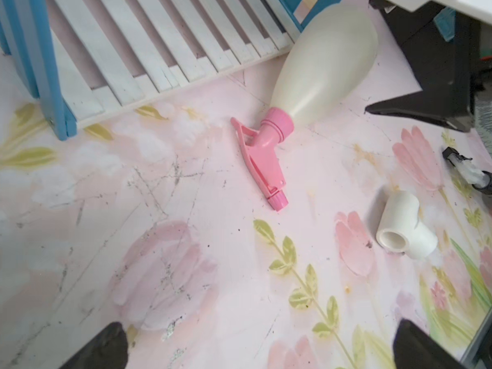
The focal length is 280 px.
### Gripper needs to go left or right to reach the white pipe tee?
right

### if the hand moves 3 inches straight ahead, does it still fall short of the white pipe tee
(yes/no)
Yes

